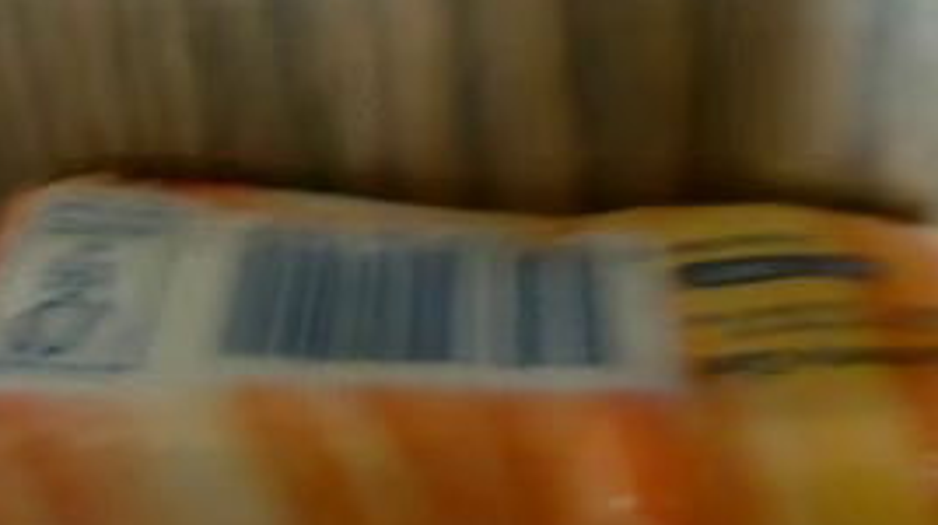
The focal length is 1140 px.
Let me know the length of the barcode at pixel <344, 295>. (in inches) About 1.1 inches.
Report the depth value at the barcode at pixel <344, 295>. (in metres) I'd say 0.077 metres.
